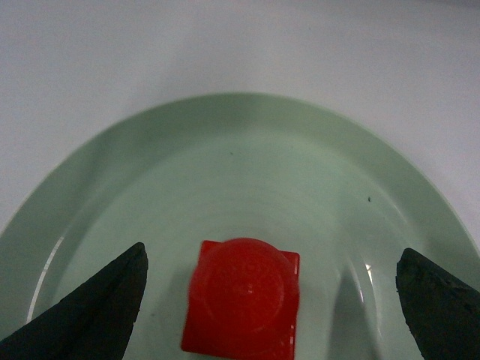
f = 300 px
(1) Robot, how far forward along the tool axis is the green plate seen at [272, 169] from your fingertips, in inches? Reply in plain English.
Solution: The green plate seen at [272, 169] lies ahead of the gripper tips, along the gripper axis, by 2.2 inches.
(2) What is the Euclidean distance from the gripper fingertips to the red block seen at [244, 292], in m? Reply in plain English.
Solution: Right now, the red block seen at [244, 292] is 0.021 meters from the gripper tips.
